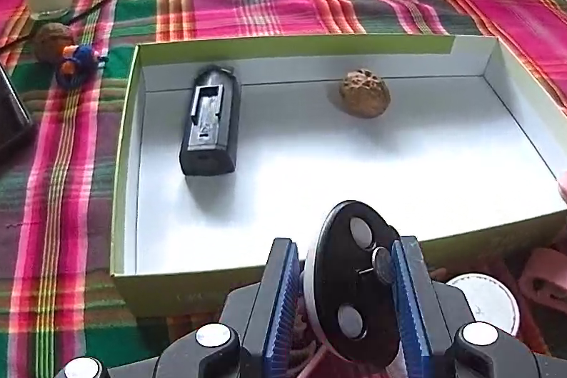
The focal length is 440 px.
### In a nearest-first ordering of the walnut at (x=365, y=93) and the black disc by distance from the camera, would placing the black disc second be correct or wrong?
wrong

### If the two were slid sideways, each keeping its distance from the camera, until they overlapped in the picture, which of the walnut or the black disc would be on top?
the black disc

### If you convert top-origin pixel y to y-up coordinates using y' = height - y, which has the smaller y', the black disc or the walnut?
the black disc

